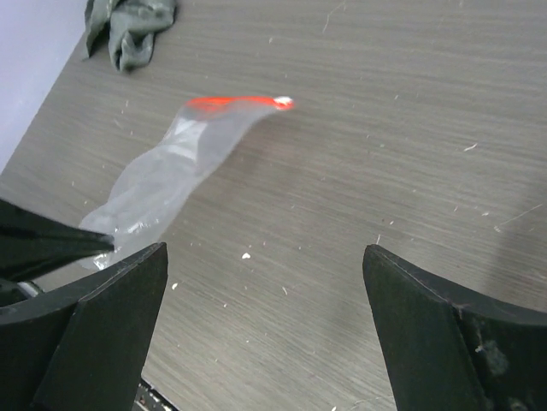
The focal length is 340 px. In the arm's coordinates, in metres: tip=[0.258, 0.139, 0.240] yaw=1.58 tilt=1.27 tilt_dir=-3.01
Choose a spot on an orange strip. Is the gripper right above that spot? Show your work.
Orange strip: at (202, 103)
Where the gripper would land: (347, 301)
Error right in the picture ≈ -0.179 m
Error up in the picture ≈ 0.284 m
Picture right, in the arm's axes = (cos(yaw), sin(yaw)) = (cos(1.58), sin(1.58)) = (-0.009, 1.000)
Picture up, in the arm's axes = (-sin(yaw), cos(yaw)) = (-1.000, -0.009)
Move = error right × picture right + error up × picture up = -0.179 × (-0.009, 1.000) + 0.284 × (-1.000, -0.009) = (-0.282, -0.182) m
Goal = tip + move = (0.258, 0.139) + (-0.282, -0.182) = (-0.024, -0.043) m
Distance to move = √((-0.282)² + (-0.182)²) = 0.336 m
Lined up (within 0.02 m)? 0.336 ≥ 0.02, so no
